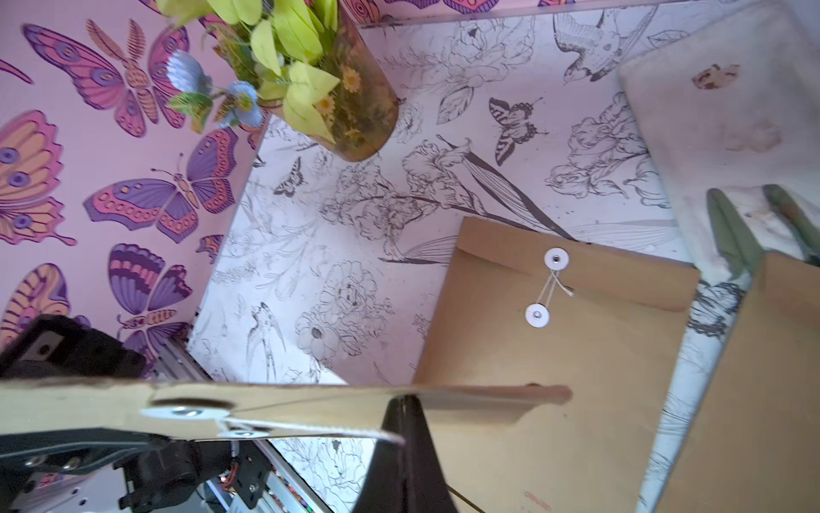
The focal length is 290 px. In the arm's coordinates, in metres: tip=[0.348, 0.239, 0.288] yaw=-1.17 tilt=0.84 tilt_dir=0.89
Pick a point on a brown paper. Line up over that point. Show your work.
Brown paper: at (568, 460)
Going straight down, the gripper lands at: (514, 356)
Error right in the image ≈ 0.043 m
Error up in the image ≈ -0.093 m
Image right, in the arm's axes = (cos(yaw), sin(yaw)) = (cos(-1.17), sin(-1.17)) = (0.390, -0.921)
Image up, in the arm's axes = (-sin(yaw), cos(yaw)) = (0.921, 0.390)
Move = error right · image right + error up · image up = 0.043 · (0.390, -0.921) + (-0.093) · (0.921, 0.390) = (-0.069, -0.076) m
New position = tip + move = (0.348, 0.239) + (-0.069, -0.076) = (0.279, 0.163) m
Length of the move = √((-0.069)² + (-0.076)²) = 0.103 m
Already lined up (within 0.02 m)? 0.103 ≥ 0.02, so no
